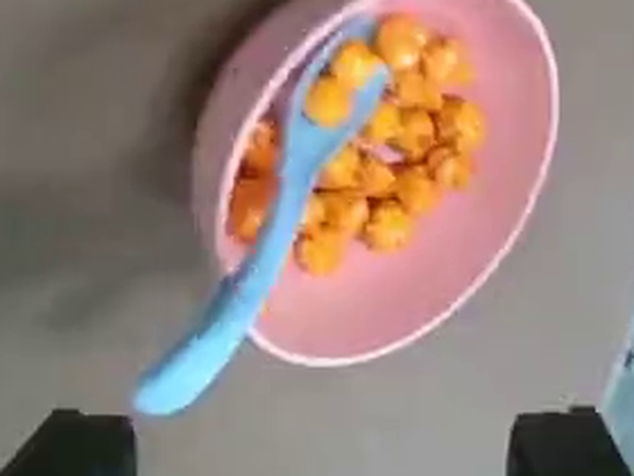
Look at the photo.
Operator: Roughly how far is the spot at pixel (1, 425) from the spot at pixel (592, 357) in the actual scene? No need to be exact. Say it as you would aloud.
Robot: Thirty-eight centimetres
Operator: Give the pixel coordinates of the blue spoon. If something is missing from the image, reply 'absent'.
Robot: (259, 255)
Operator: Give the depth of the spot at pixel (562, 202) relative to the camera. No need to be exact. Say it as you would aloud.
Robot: Forty-five centimetres
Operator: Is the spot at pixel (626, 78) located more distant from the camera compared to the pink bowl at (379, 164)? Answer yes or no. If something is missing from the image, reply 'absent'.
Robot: Yes
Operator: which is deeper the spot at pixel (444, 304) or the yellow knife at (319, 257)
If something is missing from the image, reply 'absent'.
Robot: absent
